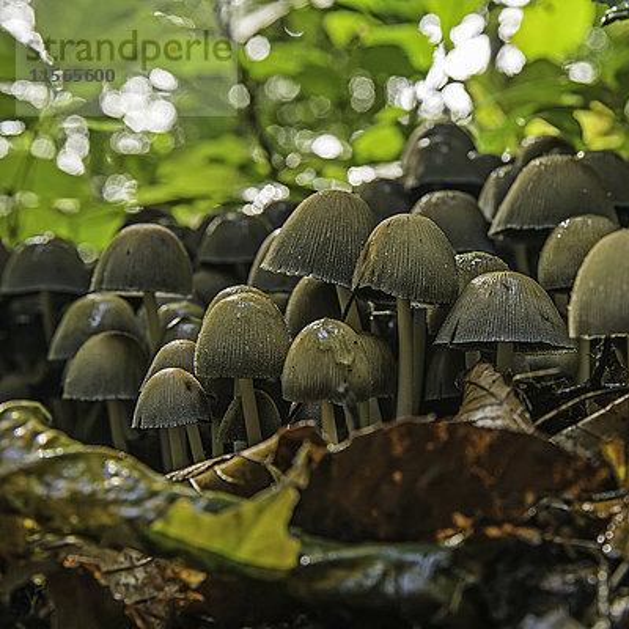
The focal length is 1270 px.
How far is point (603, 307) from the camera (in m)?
0.24
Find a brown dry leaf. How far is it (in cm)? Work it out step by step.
Position in the image: (436, 481)
Edges: (301, 497), (606, 469)
Span in the image = sqrt((606 - 301)^2 + (497 - 469)^2) = 306 px
Actual span ≈ 5.3 cm
Distance = focal length * actual span / span in the image = 1270 * 5.3 / 306 = 22.0 cm
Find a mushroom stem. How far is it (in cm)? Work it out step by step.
Position in the image: (404, 359)
Edges: (404, 299), (404, 415)
Span in the image = 415 - 299 = 116 px
Actual span ≈ 2.8 cm
Distance = focal length * actual span / span in the image = 1270 * 2.8 / 116 = 30.7 cm
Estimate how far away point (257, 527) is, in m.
0.20
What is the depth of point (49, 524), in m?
0.22
